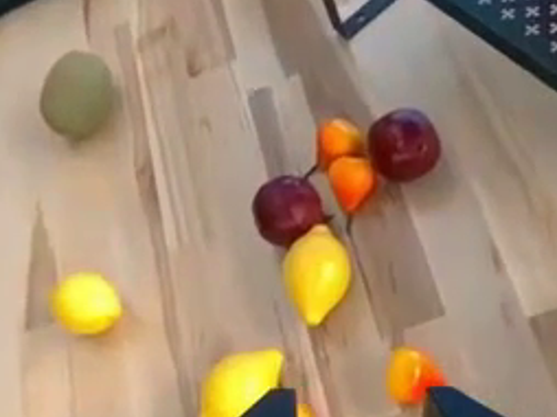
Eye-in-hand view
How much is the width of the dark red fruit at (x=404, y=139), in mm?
44
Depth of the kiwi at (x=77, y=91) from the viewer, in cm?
56.9
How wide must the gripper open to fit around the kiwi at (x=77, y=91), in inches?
2.1
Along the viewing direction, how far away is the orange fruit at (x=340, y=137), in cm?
48.5
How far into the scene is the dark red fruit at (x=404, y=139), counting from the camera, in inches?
17.8
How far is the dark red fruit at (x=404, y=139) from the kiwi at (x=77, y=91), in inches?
11.0
